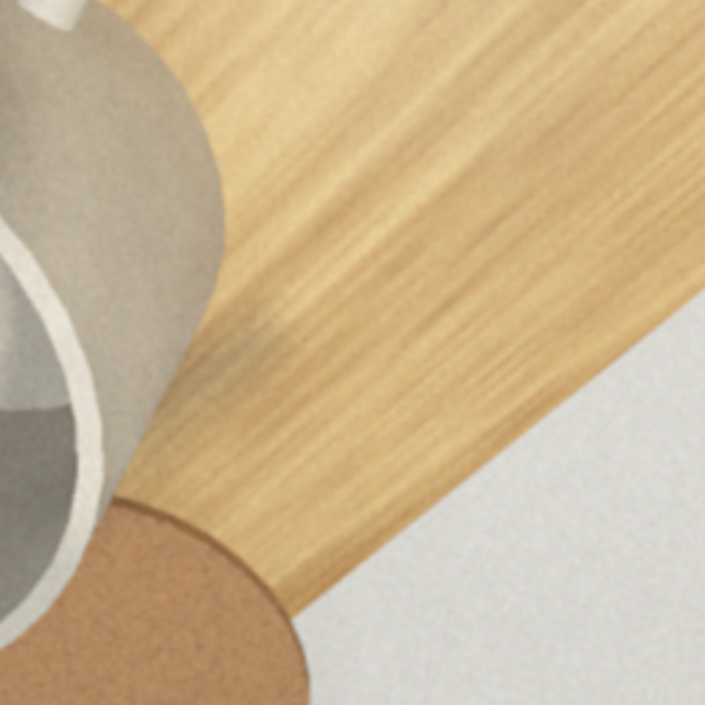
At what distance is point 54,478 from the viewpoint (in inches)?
8.39

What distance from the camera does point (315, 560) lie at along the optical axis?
263 mm

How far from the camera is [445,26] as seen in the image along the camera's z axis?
215mm

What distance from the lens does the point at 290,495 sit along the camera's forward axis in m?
0.256

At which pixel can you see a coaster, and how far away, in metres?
(127, 700), 0.278 metres

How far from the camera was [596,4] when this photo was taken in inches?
8.32

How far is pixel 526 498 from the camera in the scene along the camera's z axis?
253mm
